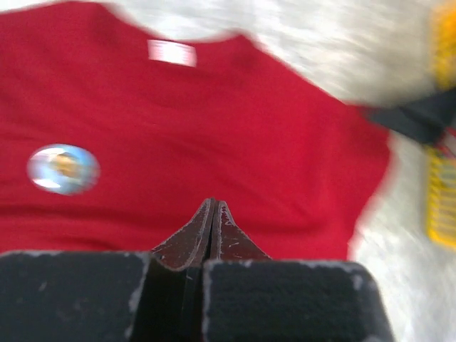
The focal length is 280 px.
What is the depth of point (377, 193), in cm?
42.9
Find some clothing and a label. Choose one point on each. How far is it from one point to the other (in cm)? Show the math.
Clothing: at (233, 128), depth ≈ 31.6 cm
Label: at (173, 53), depth ≈ 28.4 cm
Difference in the image plane ≈ 9.6 cm
Depth difference = 31.6 - 28.4 = 3.2 cm
Straight-line distance = √(difference in the image plane² + depth difference²) = √(9.6² + 3.2²) = 10.1 cm
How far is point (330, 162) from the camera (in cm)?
37.7
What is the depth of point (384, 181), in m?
0.432
